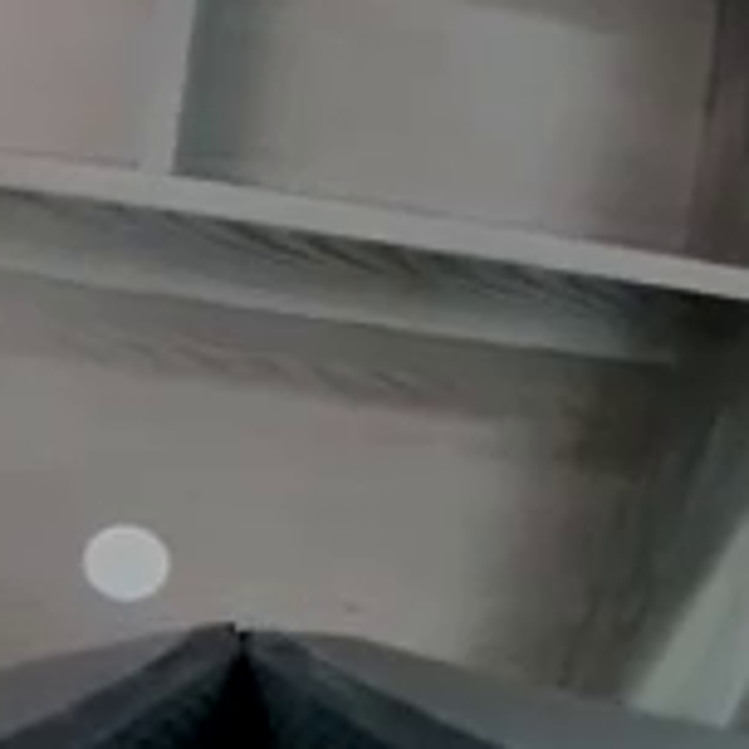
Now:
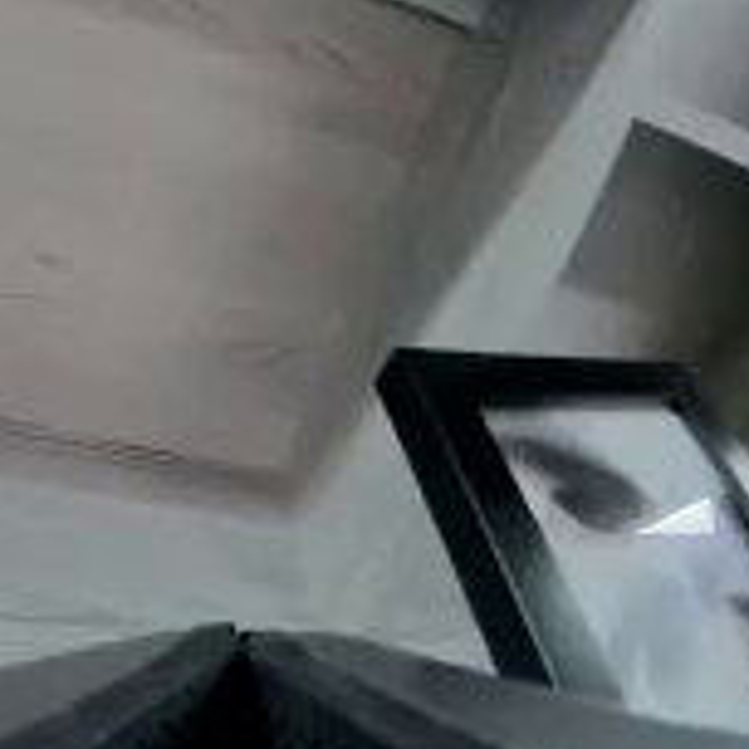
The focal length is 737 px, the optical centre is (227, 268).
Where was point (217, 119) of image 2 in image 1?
[473, 475]
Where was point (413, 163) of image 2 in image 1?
[629, 479]
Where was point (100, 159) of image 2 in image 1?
[380, 520]
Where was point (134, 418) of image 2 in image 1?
hidden
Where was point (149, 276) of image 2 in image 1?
[423, 606]
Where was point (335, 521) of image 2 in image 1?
out of view
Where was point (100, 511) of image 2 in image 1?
out of view
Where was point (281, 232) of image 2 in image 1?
[528, 553]
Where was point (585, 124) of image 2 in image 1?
out of view
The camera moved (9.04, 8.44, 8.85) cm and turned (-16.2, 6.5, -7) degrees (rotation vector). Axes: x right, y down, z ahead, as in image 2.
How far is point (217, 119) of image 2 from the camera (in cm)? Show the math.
Same point in image 1: (473, 475)
Lens distortion: too large to triangulate
Estimated depth ≈ 35.1 cm
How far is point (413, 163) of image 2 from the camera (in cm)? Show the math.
Same point in image 1: (629, 479)
Lens distortion: too large to triangulate
Estimated depth ≈ 36.7 cm
